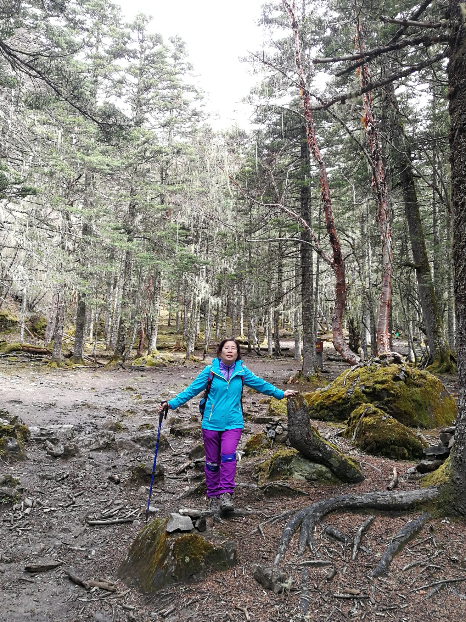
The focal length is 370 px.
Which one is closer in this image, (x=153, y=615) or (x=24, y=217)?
(x=153, y=615)

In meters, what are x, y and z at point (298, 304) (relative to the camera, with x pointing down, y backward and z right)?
(-0.45, -23.34, 4.24)

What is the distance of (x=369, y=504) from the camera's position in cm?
359

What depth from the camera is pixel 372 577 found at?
2.84m

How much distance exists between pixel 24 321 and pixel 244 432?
22.4m

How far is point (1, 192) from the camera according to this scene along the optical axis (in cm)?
699

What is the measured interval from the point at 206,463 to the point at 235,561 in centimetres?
121

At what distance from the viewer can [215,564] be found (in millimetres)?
3206

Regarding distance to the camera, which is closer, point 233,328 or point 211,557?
point 211,557

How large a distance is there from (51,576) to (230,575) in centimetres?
176

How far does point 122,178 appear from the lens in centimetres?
1917

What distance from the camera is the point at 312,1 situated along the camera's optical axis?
37.0 ft

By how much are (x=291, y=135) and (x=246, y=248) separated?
5.29 m

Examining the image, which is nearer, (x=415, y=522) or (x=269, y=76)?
(x=415, y=522)

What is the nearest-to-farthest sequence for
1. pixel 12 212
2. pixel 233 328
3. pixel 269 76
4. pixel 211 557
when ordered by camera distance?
pixel 211 557 < pixel 269 76 < pixel 12 212 < pixel 233 328

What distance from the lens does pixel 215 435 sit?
4.23m

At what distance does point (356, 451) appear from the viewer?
5730 mm

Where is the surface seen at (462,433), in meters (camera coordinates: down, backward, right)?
(1.15, -3.40, 2.16)

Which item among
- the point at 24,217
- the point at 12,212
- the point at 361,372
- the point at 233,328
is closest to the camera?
the point at 361,372

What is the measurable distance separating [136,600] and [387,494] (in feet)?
8.22

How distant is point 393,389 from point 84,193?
17117mm

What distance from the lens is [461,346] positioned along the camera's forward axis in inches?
137

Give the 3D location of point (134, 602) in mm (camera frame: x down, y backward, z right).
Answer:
(2394, -3010, -806)
